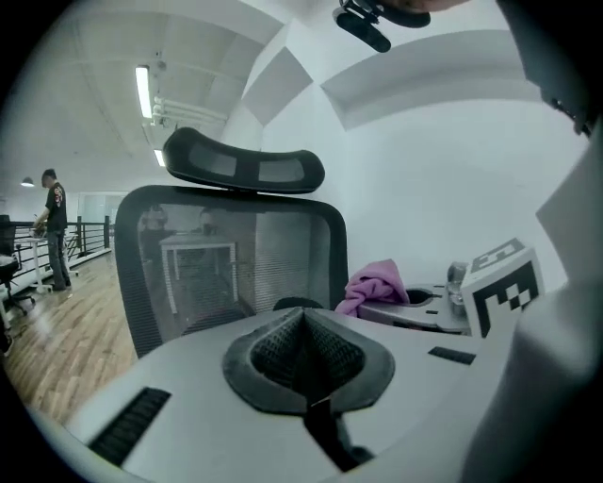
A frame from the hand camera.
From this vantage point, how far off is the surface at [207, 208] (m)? 0.261
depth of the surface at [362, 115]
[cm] 46.2
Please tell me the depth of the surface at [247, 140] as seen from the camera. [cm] 101.9
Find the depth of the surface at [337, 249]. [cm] 41.4
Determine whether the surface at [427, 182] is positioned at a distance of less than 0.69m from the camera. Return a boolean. True
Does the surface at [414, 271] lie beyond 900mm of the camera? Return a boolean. False
